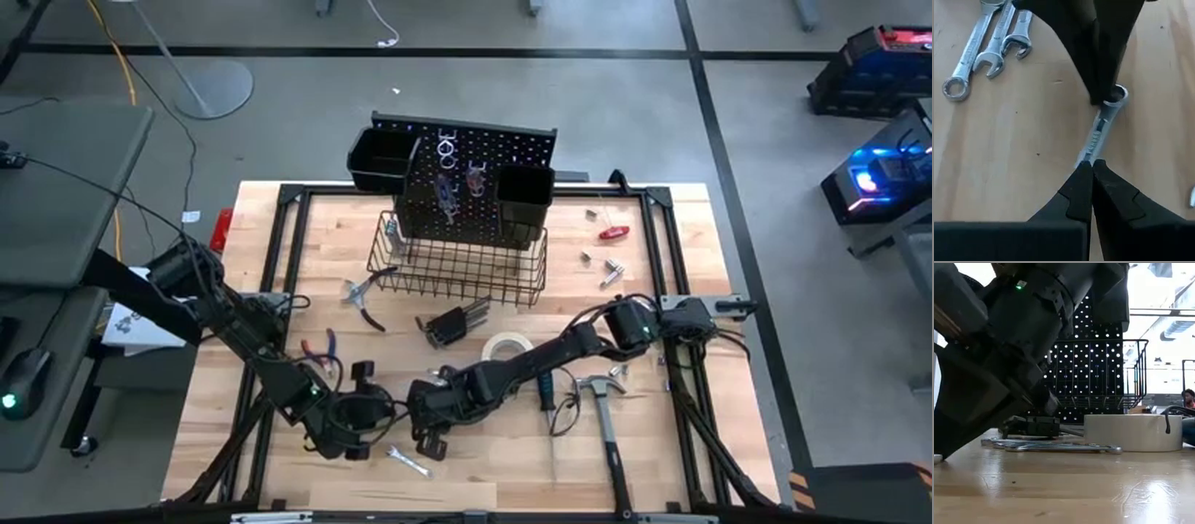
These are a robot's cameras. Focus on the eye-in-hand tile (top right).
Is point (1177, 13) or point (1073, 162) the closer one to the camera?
point (1073, 162)

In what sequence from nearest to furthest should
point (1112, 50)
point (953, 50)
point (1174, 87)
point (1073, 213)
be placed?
1. point (1073, 213)
2. point (1112, 50)
3. point (1174, 87)
4. point (953, 50)

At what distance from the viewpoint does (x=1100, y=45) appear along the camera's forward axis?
13.8 cm

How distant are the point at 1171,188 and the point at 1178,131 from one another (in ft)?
0.124

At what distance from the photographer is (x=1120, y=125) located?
0.507 ft

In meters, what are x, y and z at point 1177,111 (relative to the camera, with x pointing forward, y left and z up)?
(0.156, -0.076, 0.013)

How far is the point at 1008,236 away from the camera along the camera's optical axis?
35mm

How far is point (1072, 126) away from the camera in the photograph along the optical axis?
156 millimetres

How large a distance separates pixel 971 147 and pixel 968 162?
0.010 m

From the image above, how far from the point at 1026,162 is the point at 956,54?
0.108 metres

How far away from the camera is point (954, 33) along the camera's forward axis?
19.5 centimetres

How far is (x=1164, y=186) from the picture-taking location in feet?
0.450

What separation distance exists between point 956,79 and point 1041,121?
71 millimetres

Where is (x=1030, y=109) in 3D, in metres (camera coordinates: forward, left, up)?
(0.163, 0.023, 0.014)

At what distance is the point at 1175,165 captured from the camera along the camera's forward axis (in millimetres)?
142

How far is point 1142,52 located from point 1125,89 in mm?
36

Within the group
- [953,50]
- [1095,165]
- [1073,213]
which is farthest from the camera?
[953,50]

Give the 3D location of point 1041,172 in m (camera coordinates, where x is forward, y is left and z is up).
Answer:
(0.145, 0.014, -0.026)

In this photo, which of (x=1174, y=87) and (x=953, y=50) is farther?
(x=953, y=50)

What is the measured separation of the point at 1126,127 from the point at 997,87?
9.5 centimetres

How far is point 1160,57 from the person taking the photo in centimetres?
17.5

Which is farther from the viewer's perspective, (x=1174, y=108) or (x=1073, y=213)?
(x=1174, y=108)

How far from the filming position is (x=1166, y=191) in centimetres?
13.6
